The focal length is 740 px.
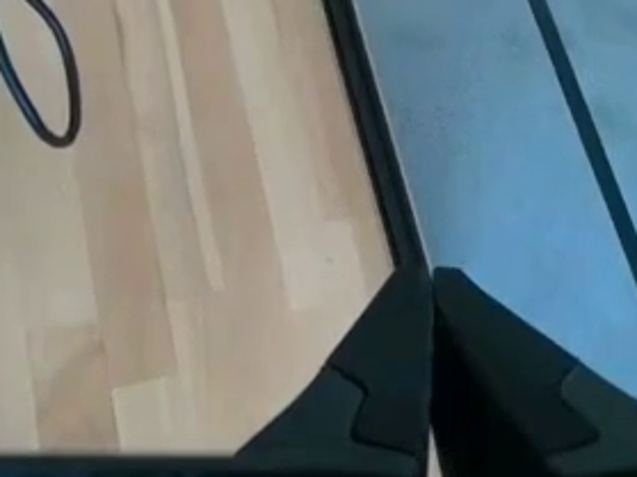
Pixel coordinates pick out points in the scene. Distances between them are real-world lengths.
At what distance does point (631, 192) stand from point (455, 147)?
57.3 centimetres

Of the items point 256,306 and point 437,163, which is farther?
point 437,163

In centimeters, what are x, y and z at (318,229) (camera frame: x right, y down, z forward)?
(0.1, -0.8, 60.6)

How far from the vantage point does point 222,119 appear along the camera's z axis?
0.601 m

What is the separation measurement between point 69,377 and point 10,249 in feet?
0.311

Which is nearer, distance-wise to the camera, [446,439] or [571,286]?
[446,439]

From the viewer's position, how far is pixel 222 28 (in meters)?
0.627

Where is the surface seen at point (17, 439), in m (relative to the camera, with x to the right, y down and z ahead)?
(-0.187, 0.124, 0.476)

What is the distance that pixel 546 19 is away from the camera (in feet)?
6.846

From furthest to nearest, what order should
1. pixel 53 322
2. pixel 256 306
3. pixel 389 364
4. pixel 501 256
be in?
1. pixel 501 256
2. pixel 256 306
3. pixel 53 322
4. pixel 389 364

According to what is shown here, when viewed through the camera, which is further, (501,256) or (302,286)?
(501,256)

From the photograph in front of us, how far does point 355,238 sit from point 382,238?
26 mm

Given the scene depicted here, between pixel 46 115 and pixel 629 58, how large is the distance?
2043 mm

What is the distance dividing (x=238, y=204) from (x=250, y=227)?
20 millimetres

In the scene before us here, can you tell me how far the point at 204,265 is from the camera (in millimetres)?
558

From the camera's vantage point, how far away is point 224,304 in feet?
1.823

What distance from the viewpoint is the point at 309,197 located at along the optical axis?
0.612 m

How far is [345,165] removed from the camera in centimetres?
63.5

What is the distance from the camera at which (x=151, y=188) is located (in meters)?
0.559

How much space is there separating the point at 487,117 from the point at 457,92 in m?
0.100

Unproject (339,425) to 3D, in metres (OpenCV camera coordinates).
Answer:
(0.002, 0.016, 0.063)

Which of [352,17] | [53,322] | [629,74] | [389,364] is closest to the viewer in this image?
[389,364]

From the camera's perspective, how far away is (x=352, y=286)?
0.602 meters
